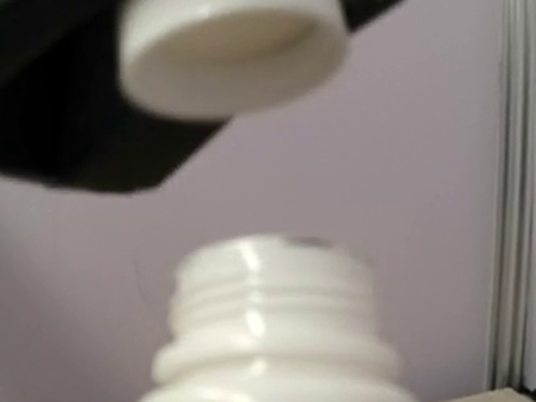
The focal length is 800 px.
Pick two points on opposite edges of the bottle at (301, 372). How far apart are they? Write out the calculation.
Actual size ≈ 2.7 cm
Endpoints: (153, 372), (396, 372)
Size in the image = 396 − 153 = 243 px
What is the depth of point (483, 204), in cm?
94.0
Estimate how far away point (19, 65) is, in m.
0.107
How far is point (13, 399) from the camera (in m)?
0.742
